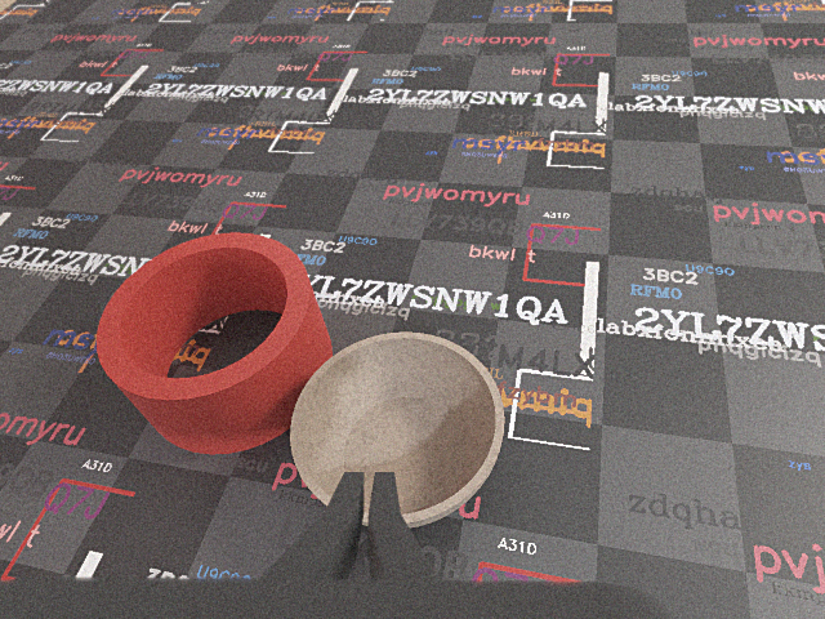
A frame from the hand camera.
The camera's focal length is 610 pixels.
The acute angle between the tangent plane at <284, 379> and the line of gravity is 0°.
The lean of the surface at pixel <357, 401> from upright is 34°.
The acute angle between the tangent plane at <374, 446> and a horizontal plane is 0°.
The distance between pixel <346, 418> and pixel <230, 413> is 5 centimeters.
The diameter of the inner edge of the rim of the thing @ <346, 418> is 8 centimeters.
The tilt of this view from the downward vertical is 40°.
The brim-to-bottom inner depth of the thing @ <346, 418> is 3 centimeters.
